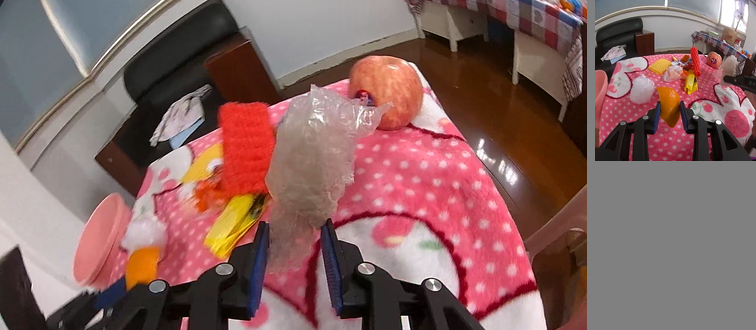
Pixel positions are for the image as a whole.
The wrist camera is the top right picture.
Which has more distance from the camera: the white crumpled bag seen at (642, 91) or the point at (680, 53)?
The point at (680, 53)
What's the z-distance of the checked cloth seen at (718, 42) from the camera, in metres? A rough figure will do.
Roughly 1.14 metres
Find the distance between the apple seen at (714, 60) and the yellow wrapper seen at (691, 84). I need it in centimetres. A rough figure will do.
Roughly 19 centimetres
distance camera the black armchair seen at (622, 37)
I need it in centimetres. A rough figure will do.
Roughly 79 centimetres
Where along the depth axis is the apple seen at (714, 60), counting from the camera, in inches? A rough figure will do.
Roughly 12 inches
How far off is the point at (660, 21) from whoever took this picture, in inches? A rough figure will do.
Roughly 43 inches
